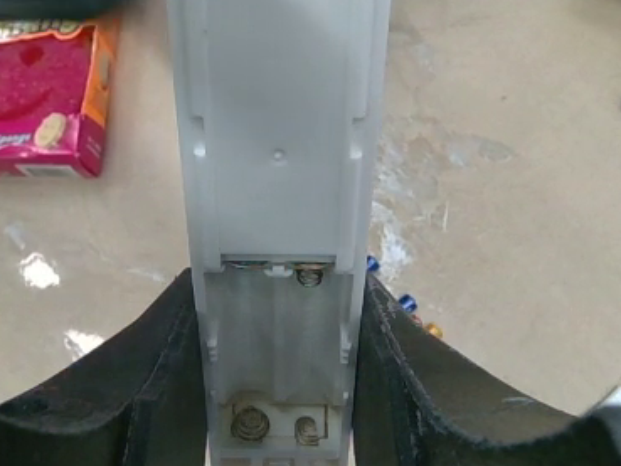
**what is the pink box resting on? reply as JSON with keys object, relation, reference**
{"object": "pink box", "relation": "on", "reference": "beige surface"}

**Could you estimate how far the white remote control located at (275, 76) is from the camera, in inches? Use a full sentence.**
Measured from the camera, the white remote control located at (275, 76) is 3.5 inches away.

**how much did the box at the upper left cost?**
Can't tell from the photo.

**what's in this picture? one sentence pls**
A black gripper holds a pale grey plastic device with an open, empty battery compartment showing metal springs, above a beige surface with a pink and orange box and a few small blue- and gold-coloured items.

